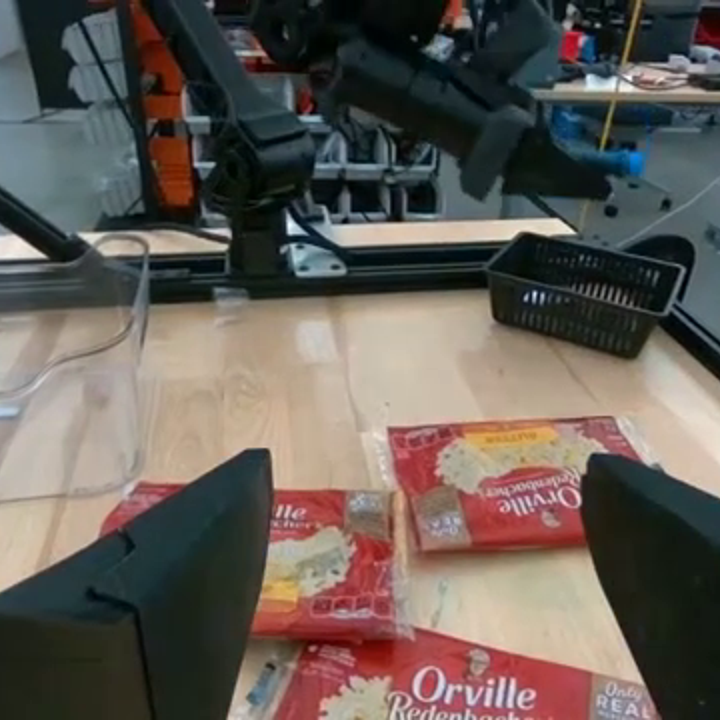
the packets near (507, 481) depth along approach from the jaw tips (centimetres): 24.8
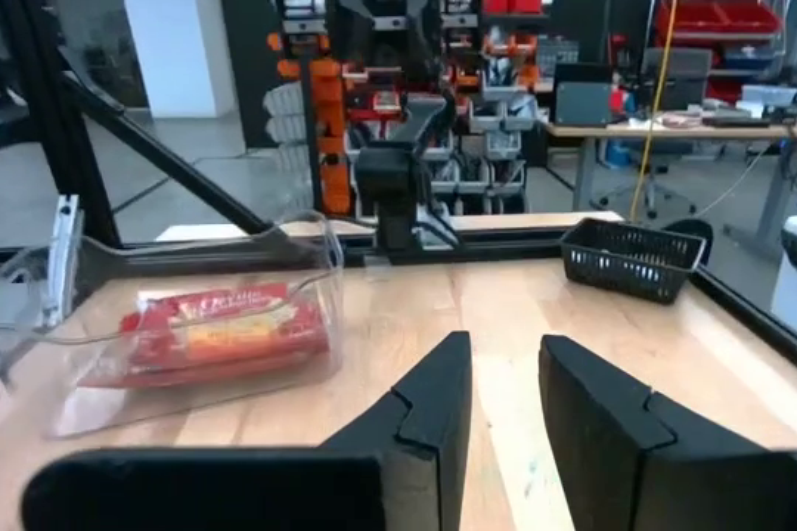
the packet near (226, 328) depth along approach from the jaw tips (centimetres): 23.9
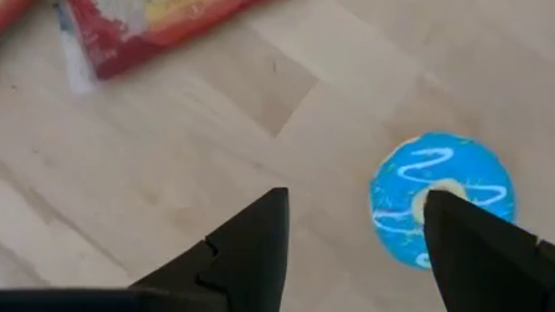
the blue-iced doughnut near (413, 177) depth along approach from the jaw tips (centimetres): 12.4
